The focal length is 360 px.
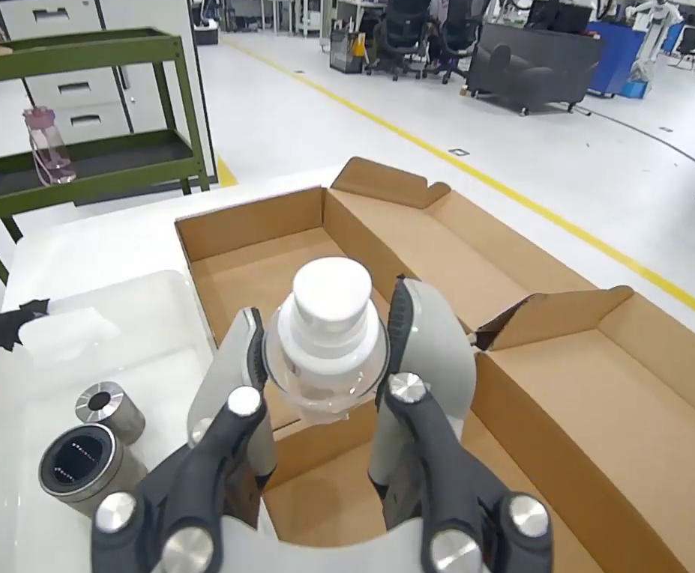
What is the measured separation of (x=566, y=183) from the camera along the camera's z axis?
2071 millimetres

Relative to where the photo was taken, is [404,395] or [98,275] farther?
[98,275]

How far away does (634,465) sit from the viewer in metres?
0.244

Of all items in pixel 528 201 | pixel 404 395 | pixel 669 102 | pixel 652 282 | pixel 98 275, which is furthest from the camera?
pixel 669 102

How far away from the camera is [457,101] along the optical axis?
3232 mm

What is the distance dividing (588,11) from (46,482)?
12.728ft

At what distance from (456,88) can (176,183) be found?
118.08 inches

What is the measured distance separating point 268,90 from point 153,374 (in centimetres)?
340.5

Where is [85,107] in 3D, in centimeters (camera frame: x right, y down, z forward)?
(-114.3, -78.4, 152.5)

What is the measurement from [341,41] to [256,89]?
1.255 m

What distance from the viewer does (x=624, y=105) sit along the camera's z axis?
3413 millimetres

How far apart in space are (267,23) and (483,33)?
3.433 m

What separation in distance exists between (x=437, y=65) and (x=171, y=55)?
3873 mm

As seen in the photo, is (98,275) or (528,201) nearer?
(98,275)

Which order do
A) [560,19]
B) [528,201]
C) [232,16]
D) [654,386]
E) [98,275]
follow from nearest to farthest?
1. [654,386]
2. [98,275]
3. [528,201]
4. [560,19]
5. [232,16]

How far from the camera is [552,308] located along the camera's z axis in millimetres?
329

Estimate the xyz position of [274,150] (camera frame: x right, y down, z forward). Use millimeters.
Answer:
(-461, -832, 2222)

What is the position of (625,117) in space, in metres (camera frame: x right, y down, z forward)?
(2.444, -1.498, 3.135)

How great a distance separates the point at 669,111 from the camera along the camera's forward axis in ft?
11.082

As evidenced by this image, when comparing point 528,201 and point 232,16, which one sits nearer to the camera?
point 528,201

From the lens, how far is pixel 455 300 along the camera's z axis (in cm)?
35.6

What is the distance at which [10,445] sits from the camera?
29.3 cm

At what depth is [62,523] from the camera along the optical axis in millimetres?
252
